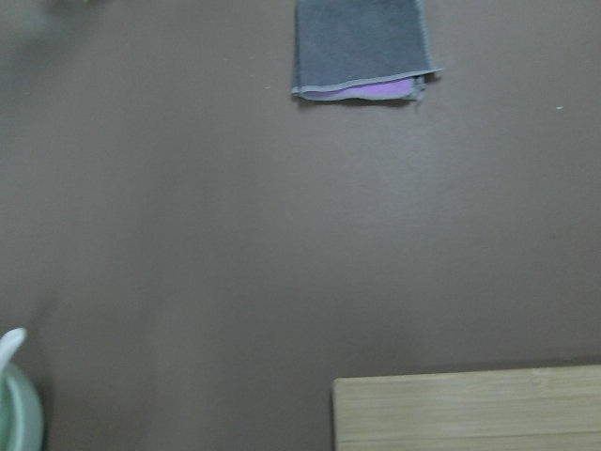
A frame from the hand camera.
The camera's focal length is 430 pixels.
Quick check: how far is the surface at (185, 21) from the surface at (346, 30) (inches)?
6.8 in

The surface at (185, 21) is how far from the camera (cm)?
45.9 cm

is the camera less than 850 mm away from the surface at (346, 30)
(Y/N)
Y

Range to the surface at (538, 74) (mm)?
401 mm

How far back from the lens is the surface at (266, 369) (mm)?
338 mm

